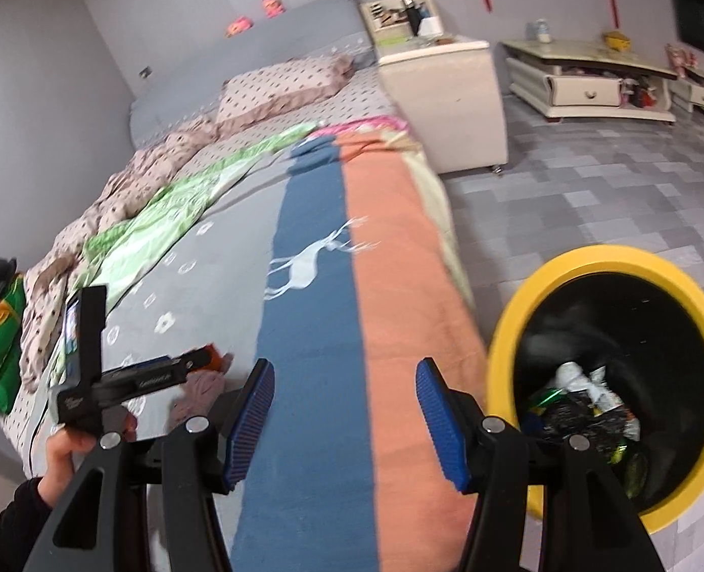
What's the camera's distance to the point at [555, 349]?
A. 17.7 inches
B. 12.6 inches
B

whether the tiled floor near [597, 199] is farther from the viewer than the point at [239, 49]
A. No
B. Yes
A

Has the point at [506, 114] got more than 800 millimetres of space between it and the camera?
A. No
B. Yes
B

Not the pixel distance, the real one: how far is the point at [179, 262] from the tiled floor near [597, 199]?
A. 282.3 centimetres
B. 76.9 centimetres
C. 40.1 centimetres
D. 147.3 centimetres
D

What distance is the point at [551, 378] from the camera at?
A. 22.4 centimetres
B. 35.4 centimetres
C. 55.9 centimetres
B

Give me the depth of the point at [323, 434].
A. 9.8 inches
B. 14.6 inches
A

